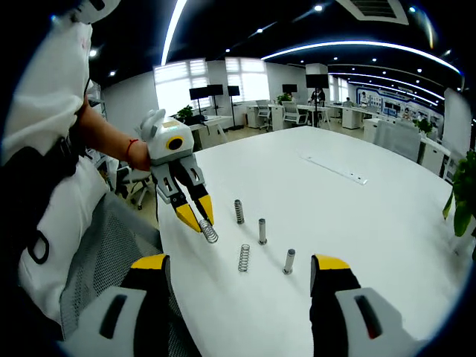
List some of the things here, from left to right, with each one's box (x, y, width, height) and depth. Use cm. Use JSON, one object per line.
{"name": "green potted plant", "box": [177, 105, 16, 17], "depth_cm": 275.9}
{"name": "black monitor", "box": [189, 87, 21, 13], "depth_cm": 386.1}
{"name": "white office desk", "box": [190, 115, 42, 34], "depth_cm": 306.8}
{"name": "black monitor", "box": [208, 85, 15, 11], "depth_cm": 401.3}
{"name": "black monitor", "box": [228, 86, 12, 11], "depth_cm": 431.0}
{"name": "gray mesh chair", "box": [256, 100, 16, 31], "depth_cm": 423.6}
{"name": "metal bolt", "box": [259, 219, 8, 26], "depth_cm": 29.0}
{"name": "green potted plant", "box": [277, 94, 15, 11], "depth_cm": 380.7}
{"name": "gray mesh chair", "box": [282, 101, 25, 24], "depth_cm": 344.0}
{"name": "black monitor", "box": [283, 84, 15, 10], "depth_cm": 490.7}
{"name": "metal bolt", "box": [283, 249, 12, 25], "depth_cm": 22.5}
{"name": "black monitor", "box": [306, 74, 23, 15], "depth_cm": 280.8}

